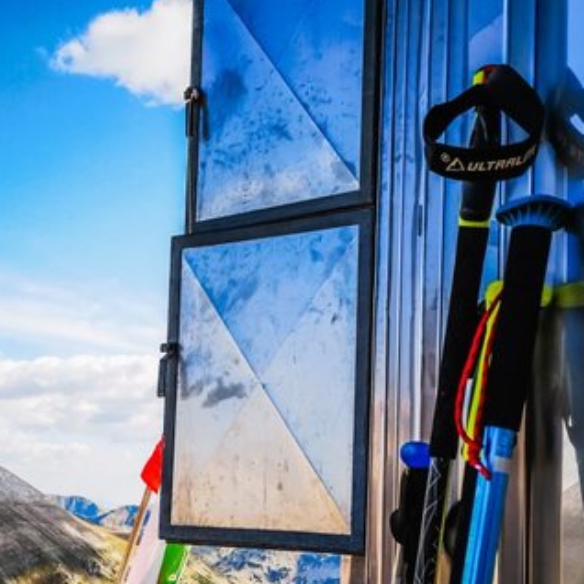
| the metal window frame at pixel (362,392)–the trekking pole at pixel (401,577) distance | 0.37 m. |
| estimated 3D distance, the red cord at pixel (478,390) to the black pole grip at pixel (465,280) | 0.11 m. |
| point-to-point distance the spot at pixel (274,241)–the spot at pixel (202,298) | 0.15 m. |
| distance camera to the metal window frame at pixel (362,392) | 1.46 m. |
| the red cord range from camera | 0.86 m. |
| 3D distance between the spot at pixel (202,182) and the spot at pixel (542,76) | 0.86 m. |
